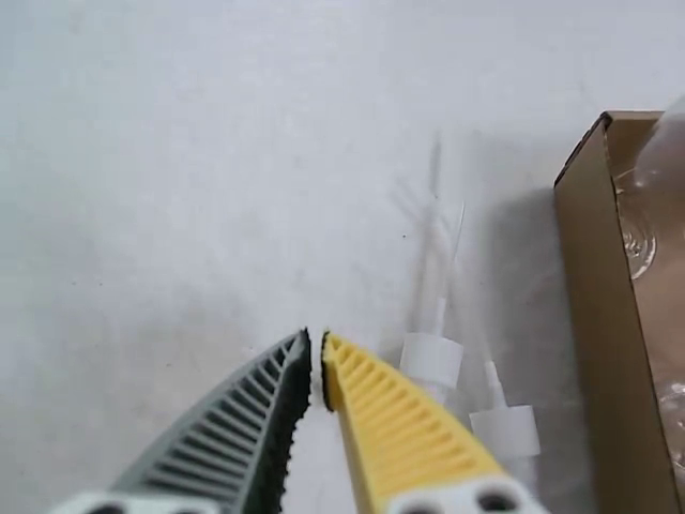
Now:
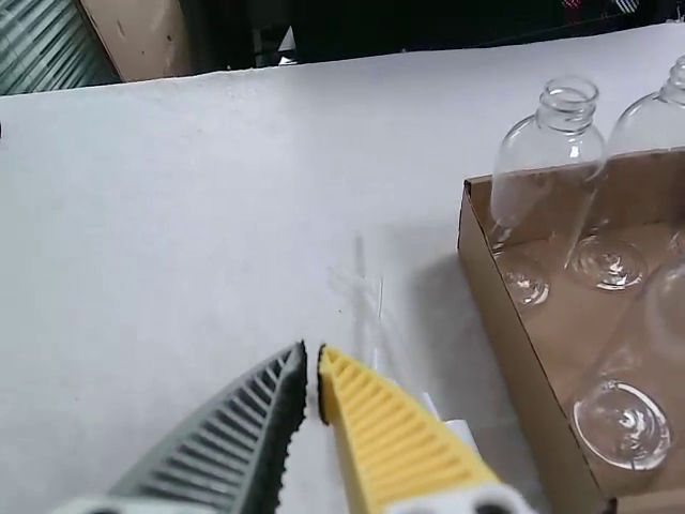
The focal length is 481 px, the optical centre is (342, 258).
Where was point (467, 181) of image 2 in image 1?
[606, 114]
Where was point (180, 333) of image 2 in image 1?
[214, 227]
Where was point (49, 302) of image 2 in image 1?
[60, 155]
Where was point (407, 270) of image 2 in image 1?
[490, 199]
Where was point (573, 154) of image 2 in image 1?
out of view
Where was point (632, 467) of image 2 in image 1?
out of view
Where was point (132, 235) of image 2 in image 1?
[160, 83]
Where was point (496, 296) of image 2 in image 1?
[607, 272]
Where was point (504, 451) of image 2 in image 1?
[562, 436]
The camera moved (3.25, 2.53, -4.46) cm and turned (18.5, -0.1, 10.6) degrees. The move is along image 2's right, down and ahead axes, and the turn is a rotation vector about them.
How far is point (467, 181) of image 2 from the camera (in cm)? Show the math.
In image 1: (606, 114)
Lens distortion: small
Without the rotation = (606, 114) rotated by (-18.5, 0.1, -10.6) degrees = (577, 229)
Disparity in x = 577 - 467 = 110 px
Pixels from centre = 577 - 342 = 235 px
Depth = (focal length · move right - pixels from centre · move ahead) / disparity = (481 · 3.25 - 235 · (-4.46)) / 110 = (1563.25 - (-1048.1)) / 110 = 2611.35 / 110 = 23.7 cm
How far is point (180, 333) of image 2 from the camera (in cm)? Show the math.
In image 1: (214, 227)
Lens distortion: small
Without the rotation = (214, 227) rotated by (-18.5, 0.1, -10.6) degrees = (221, 410)
Disparity in y = 410 - 333 = 77 px
Pixels from centre = 410 - 258 = 152 px
Depth = (focal length · move down - pixels from centre · move ahead) / disparity = (481 · 2.53 - 152 · (-4.46)) / 77 = (1216.93 - (-677.92)) / 77 = 1894.85 / 77 = 24.6 cm
